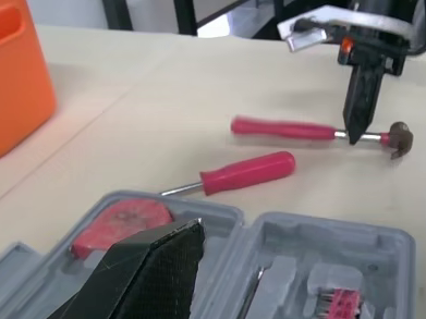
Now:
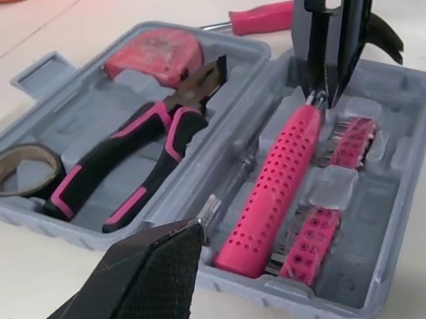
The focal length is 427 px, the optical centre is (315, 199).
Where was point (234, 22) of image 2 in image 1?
[206, 183]
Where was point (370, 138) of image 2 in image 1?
[357, 314]
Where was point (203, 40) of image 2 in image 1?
[174, 209]
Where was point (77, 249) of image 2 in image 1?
out of view
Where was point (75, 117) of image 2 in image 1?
[42, 312]
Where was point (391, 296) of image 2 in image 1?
out of view
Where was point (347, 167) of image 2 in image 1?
out of view
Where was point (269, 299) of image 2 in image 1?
out of view
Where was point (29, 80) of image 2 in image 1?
out of view
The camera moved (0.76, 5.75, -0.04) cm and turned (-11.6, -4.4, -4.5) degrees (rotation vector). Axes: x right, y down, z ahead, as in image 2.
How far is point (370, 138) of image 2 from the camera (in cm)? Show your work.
Same point in image 1: (357, 314)
Lens distortion: small
Without the rotation = (357, 314) rotated by (11.6, 4.4, 4.5) degrees = (383, 230)
Parallax in y = 230 − 138 = 92 px
Pixels from centre = 230 − 199 = 31 px
Depth = (focal length × move down − pixels from centre × move ahead) ÷ parallax = (427 × 5.75 − 31 × (-0.04)) ÷ 92 = (2455.25 − (-1.24)) ÷ 92 = 2456.49 ÷ 92 = 26.7 cm
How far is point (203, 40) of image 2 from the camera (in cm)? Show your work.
Same point in image 1: (174, 209)
Lens distortion: small
Without the rotation = (174, 209) rotated by (11.6, 4.4, 4.5) degrees = (210, 113)
Parallax in y = 113 − 40 = 73 px
Pixels from centre = 113 − 199 = -86 px
Depth = (focal length × move down − pixels from centre × move ahead) ÷ parallax = (427 × 5.75 − (-86) × (-0.04)) ÷ 73 = (2455.25 − 3.44) ÷ 73 = 2451.81 ÷ 73 = 33.6 cm
